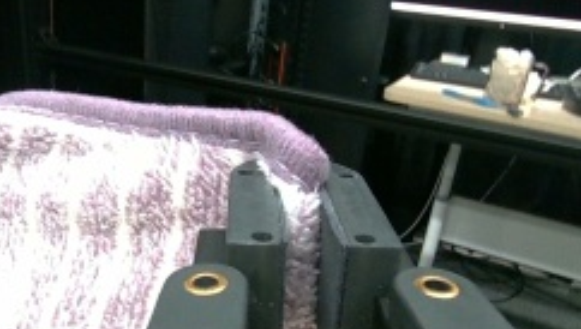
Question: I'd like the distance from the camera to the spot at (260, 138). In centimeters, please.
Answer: 11.4 centimeters

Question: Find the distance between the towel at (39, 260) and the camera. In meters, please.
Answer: 0.139 meters

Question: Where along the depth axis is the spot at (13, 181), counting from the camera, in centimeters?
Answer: 14.1 centimeters

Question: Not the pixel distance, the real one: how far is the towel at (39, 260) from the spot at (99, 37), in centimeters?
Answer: 129.3 centimeters

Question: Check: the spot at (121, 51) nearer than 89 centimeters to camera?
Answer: no

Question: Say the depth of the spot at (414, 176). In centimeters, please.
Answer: 191.4 centimeters

